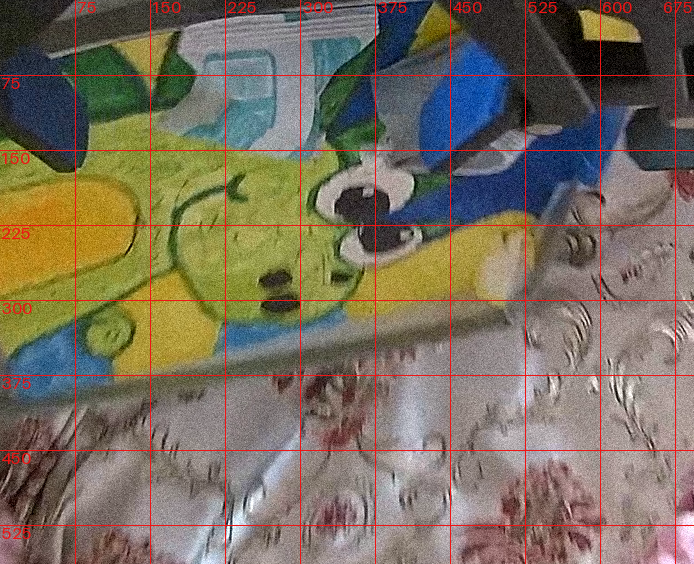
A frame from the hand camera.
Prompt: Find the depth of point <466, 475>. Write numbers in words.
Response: Fifty centimetres

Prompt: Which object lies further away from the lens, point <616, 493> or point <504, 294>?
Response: Point <616, 493>

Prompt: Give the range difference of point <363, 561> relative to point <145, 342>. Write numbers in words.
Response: Thirteen centimetres

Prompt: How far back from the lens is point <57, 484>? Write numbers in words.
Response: Forty-five centimetres

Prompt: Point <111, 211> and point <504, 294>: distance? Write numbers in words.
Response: Twenty-five centimetres

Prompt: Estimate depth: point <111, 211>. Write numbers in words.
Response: Thirty-one centimetres

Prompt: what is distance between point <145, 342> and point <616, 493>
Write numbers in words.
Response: Forty-four centimetres

